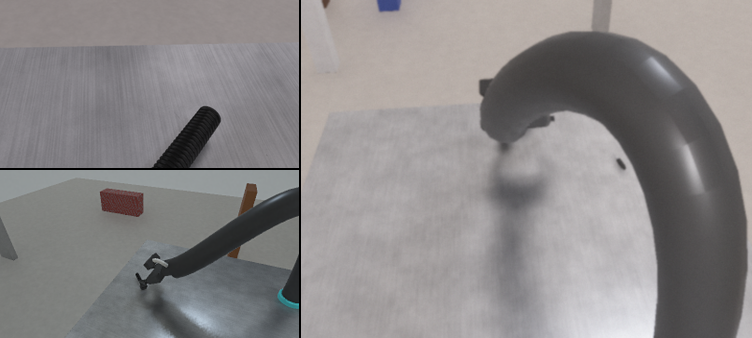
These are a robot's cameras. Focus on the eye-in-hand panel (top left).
Operator: How far is the bolt @ (x=182, y=150) from me, looking through this camera in centimetres? Return JSON.
Robot: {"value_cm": 13.7}
Operator: What is the distance between the camera and the spot at pixel (x=152, y=105) in centimetres? Return JSON.
Robot: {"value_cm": 18.3}
Operator: Along the viewing direction, how far away is the spot at pixel (x=221, y=95) in centimetres? Return JSON.
Robot: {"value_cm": 19.5}
Operator: How far away from the viewer does the spot at pixel (x=192, y=133) sit in centimetres? Return JSON.
Robot: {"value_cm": 14.5}
Operator: Is the separation between the spot at pixel (x=78, y=134) and the camera under 7.5cm? Return JSON.
Robot: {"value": false}
Operator: Can you tell how far the spot at pixel (x=277, y=66) is from the camera in centimetres? Return JSON.
Robot: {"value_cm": 22.3}
Operator: Is the spot at pixel (x=295, y=0) farther from the camera than the spot at pixel (x=108, y=40), or is it the other way around? Return JSON.
Robot: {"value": "spot at pixel (x=295, y=0)"}
Operator: Give the 3D distance separating the bolt @ (x=182, y=150) and the spot at pixel (x=192, y=133). [centimetres] Return JSON.
Robot: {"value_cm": 1.3}
